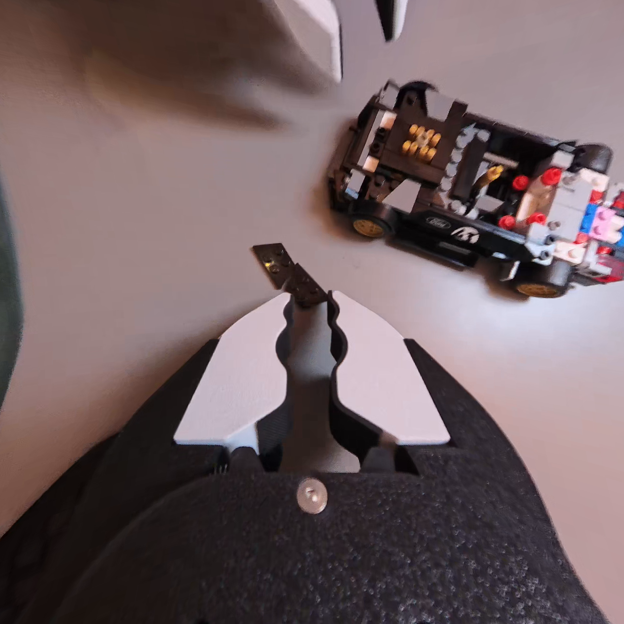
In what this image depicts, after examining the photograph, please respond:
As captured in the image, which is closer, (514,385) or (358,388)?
(358,388)

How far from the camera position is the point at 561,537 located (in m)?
0.141

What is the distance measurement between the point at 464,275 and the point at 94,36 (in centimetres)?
28.5

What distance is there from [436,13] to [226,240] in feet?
0.652

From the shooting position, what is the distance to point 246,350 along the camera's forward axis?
9.0cm

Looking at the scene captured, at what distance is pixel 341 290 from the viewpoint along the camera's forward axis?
15.7cm

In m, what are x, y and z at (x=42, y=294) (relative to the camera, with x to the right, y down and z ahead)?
(-0.166, -0.011, 0.162)

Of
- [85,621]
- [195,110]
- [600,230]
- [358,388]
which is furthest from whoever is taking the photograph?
[195,110]

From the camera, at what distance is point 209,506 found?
0.048 metres

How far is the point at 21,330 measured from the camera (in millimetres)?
160

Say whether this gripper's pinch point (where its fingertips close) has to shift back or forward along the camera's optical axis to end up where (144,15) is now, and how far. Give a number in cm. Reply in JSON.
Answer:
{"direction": "forward", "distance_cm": 3.0}

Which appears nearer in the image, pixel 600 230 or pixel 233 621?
pixel 233 621

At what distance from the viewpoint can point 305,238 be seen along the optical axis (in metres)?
0.160

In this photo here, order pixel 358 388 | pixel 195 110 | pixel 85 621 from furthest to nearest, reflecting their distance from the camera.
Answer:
pixel 195 110, pixel 358 388, pixel 85 621

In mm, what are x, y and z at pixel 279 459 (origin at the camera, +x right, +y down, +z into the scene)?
(-18, 84, 148)

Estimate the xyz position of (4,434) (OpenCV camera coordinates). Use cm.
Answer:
(-18.2, 7.2, 15.5)

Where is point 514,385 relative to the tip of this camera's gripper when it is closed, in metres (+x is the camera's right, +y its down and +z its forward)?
(0.115, 0.050, 0.004)

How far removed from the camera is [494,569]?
0.041 m

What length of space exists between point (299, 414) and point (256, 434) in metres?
0.090

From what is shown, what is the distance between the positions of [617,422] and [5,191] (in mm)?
392

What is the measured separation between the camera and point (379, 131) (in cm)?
13.6

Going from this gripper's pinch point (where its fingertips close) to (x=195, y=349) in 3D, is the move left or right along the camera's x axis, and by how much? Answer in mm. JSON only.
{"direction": "left", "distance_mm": 69}

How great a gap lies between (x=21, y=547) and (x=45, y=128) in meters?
0.242

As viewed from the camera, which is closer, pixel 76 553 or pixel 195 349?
pixel 76 553

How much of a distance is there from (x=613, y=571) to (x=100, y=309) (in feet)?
1.053

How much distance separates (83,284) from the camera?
0.162 m

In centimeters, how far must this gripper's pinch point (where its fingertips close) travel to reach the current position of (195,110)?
14.5
